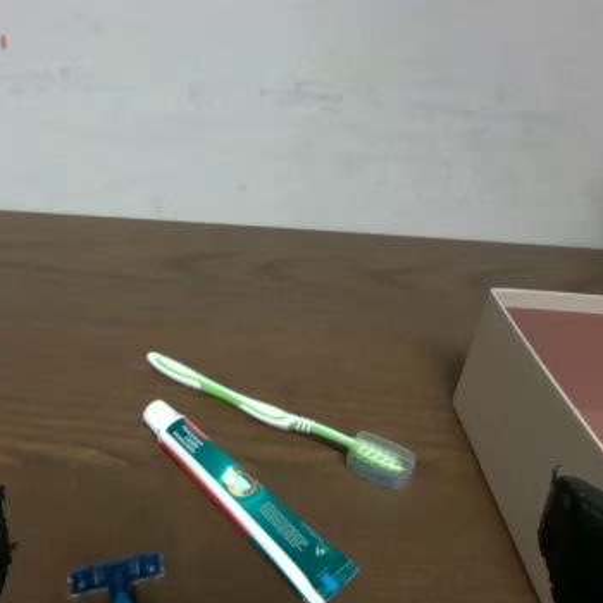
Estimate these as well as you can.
Tell me whether the jaws would still fall short of the toothbrush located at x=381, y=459 once pushed 40 cm along their axis. (yes/no) no
If the gripper were to line up with the toothbrush, would it shift left or right? right
